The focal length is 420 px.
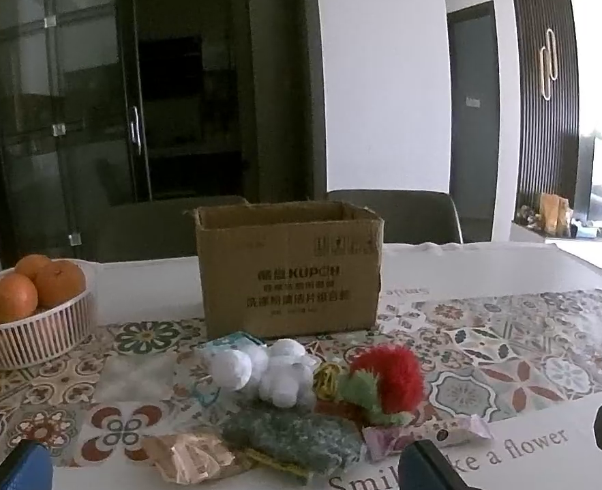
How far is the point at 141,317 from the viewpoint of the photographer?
23.36 inches

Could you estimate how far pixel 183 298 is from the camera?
26.13 inches

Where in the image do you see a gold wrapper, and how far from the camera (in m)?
(189, 458), 0.296 m

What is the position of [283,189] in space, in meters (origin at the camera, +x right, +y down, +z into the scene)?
(-0.076, -0.255, 1.919)

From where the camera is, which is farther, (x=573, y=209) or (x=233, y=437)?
(x=573, y=209)

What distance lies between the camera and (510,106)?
2.788 meters

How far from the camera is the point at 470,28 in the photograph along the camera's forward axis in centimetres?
309.9

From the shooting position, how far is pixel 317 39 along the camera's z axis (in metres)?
1.567

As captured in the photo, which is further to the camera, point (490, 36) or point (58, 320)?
point (490, 36)

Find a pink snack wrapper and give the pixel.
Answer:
(431, 431)

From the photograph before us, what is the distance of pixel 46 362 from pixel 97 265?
1.278ft

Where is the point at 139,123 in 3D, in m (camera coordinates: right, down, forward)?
(-0.643, -0.529, 1.608)

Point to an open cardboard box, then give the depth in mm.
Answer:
[288, 270], 513 mm

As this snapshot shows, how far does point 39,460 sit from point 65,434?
33.7 cm

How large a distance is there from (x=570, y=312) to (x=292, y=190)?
142.7 cm

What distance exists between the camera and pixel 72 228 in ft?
5.473

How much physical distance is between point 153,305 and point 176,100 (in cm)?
131.5

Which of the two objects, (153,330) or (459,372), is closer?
(459,372)

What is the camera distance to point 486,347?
53.0 cm

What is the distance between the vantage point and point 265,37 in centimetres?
171.5

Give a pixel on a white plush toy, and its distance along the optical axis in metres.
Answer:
(271, 369), 0.381 metres
